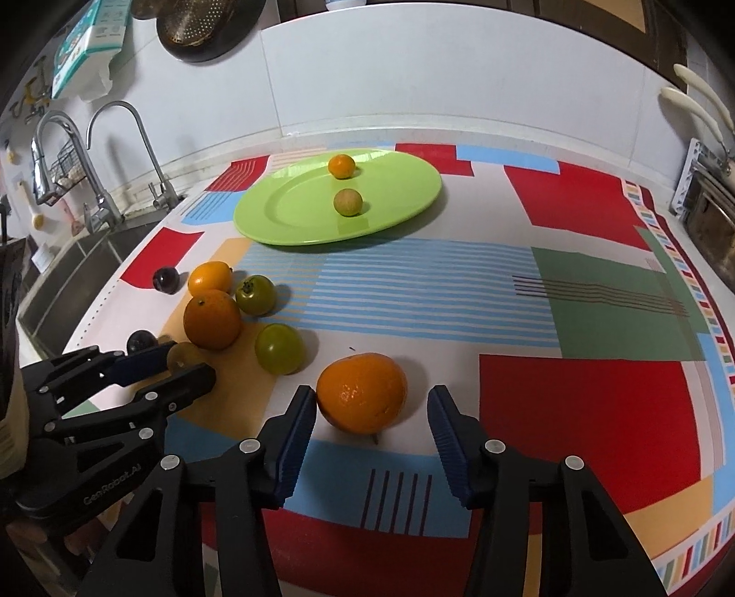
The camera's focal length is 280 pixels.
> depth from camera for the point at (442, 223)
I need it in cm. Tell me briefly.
The point at (442, 223) sits about 23.5 centimeters away.
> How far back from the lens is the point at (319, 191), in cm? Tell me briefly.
It's roughly 29.1 centimeters from the lens.
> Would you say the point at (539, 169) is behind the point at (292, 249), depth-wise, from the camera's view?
Yes
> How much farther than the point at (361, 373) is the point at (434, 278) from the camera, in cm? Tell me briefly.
Around 8.0 centimeters, I think.
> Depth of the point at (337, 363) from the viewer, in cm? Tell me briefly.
It's roughly 12.1 centimeters from the lens.
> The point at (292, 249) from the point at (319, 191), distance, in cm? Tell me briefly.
10.2 centimeters or so.
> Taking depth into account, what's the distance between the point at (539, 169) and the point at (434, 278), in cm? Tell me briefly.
Straight line: 27.8 centimeters.
